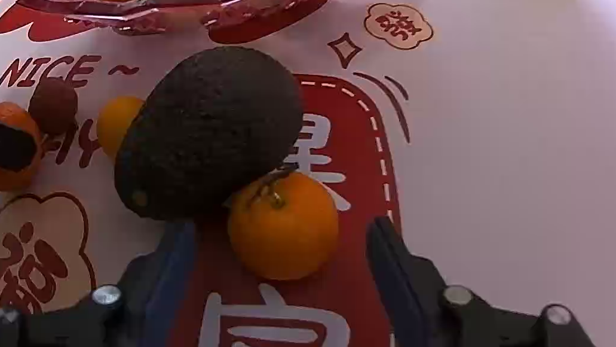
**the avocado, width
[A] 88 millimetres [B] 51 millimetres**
B

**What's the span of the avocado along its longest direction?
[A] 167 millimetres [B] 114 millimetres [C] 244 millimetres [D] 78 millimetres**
D

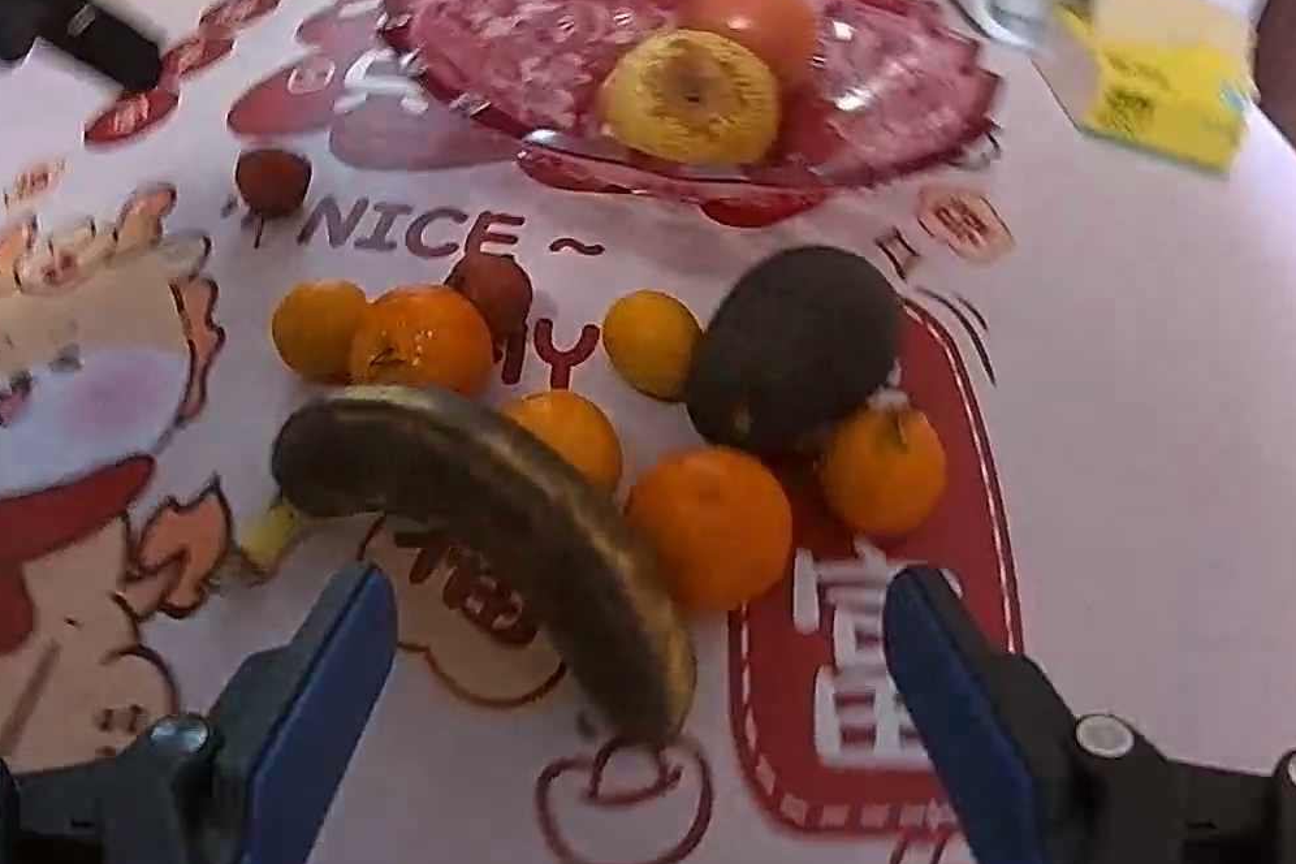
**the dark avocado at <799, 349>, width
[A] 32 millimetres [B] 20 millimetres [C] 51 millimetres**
C

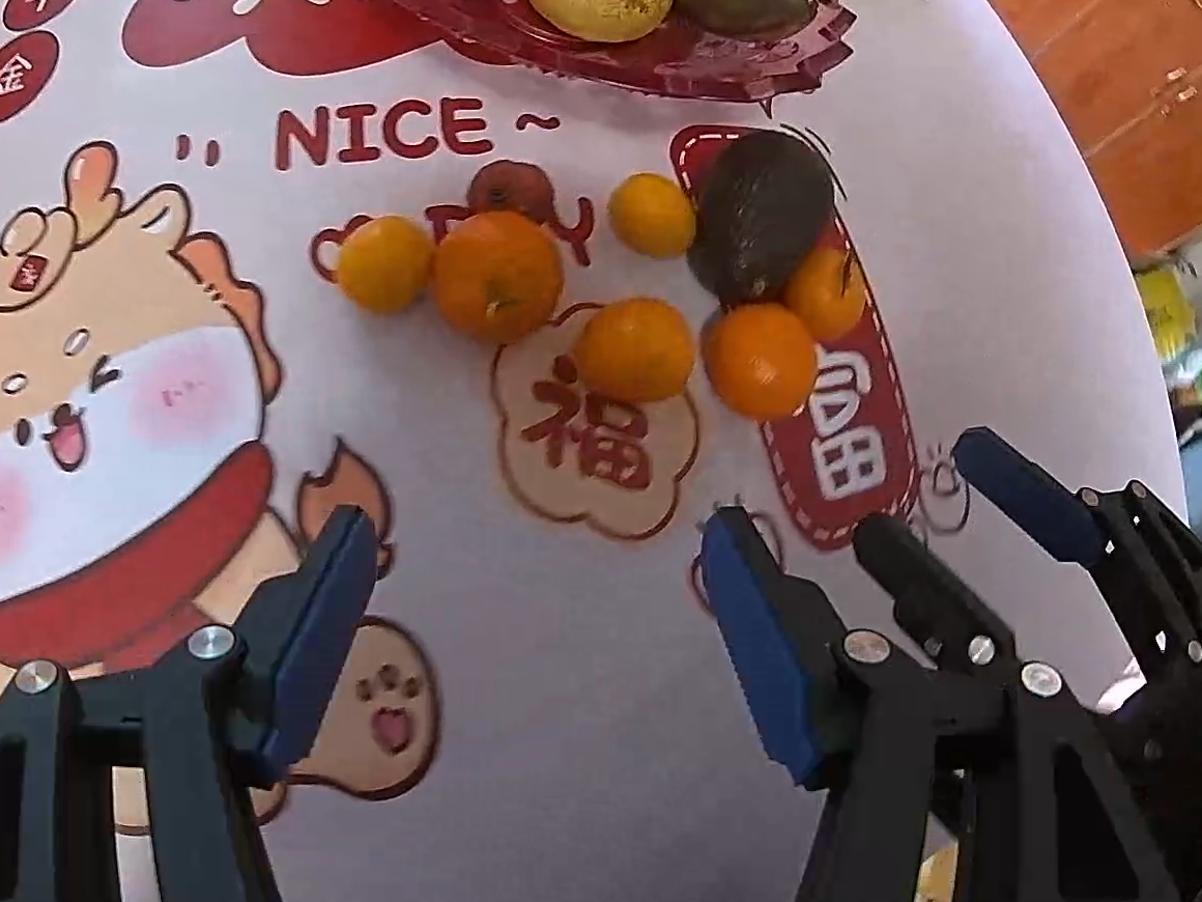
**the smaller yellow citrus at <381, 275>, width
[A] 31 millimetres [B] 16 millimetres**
A

